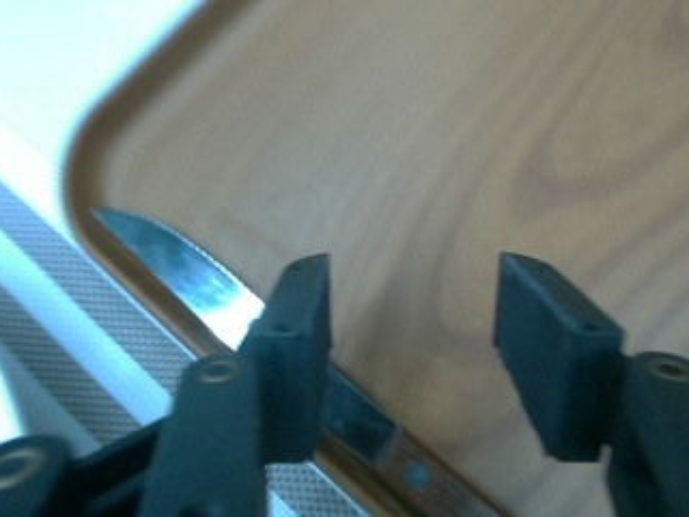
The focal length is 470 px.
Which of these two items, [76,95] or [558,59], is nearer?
[558,59]

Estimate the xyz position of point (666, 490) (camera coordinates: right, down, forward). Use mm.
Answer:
(36, 26, 49)

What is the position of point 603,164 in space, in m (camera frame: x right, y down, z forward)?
(0.079, -0.028, 0.136)

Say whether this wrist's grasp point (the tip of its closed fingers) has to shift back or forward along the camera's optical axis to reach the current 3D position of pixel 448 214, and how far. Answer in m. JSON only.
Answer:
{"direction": "forward", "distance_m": 0.025}

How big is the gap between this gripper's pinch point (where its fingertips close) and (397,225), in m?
0.03

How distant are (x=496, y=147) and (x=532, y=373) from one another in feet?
0.27

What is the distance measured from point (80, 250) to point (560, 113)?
0.15 metres

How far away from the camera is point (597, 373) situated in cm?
6.9

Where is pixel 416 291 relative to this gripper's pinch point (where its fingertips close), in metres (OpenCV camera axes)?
(0.003, 0.002, 0.021)

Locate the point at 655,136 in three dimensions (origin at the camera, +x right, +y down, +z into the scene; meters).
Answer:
(0.095, -0.037, 0.136)

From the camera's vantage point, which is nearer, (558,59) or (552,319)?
(552,319)

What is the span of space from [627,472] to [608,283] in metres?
0.08

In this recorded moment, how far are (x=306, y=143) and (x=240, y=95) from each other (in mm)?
28

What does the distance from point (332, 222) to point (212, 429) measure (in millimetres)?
89

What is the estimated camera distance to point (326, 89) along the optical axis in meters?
0.15

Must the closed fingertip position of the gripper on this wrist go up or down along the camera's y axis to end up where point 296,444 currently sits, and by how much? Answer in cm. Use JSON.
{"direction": "down", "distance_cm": 2.2}

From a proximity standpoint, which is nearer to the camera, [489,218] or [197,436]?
[197,436]

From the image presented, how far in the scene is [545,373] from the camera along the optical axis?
76mm

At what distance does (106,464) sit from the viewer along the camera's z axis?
63 millimetres

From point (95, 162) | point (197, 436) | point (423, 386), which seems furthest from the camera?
point (95, 162)

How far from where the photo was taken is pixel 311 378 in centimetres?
7.5

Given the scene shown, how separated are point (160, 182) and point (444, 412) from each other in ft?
0.36

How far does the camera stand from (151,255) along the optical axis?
0.14 meters

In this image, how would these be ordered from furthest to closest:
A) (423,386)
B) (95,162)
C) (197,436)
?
1. (95,162)
2. (423,386)
3. (197,436)

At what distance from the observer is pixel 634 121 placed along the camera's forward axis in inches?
5.43

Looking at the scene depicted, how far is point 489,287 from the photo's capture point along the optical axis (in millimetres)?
132

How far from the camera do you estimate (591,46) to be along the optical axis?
0.474 ft
